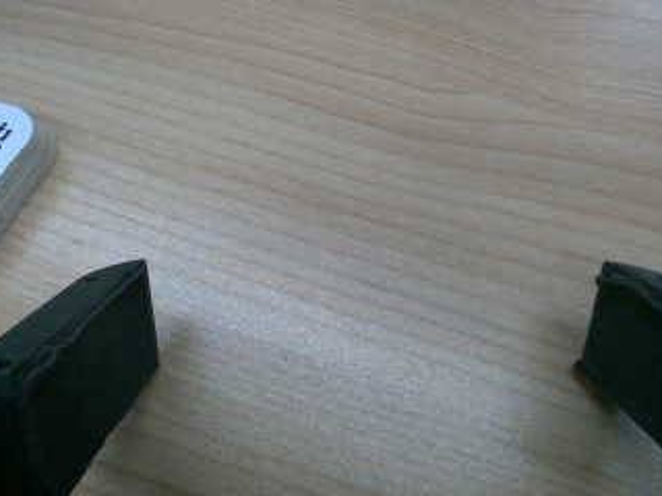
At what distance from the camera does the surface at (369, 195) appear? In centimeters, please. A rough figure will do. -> About 12 cm.
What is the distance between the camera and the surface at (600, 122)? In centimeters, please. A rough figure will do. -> The camera is 13 cm from the surface at (600, 122).
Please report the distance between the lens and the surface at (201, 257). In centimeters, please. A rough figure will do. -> Maybe 11 cm.
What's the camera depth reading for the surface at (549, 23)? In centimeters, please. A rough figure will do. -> I'd say 15 cm.
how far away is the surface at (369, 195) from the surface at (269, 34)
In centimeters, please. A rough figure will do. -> That's roughly 7 cm.
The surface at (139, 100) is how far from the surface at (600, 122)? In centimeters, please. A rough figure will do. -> Looks like 13 cm.
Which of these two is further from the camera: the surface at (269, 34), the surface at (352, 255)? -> It would be the surface at (269, 34).
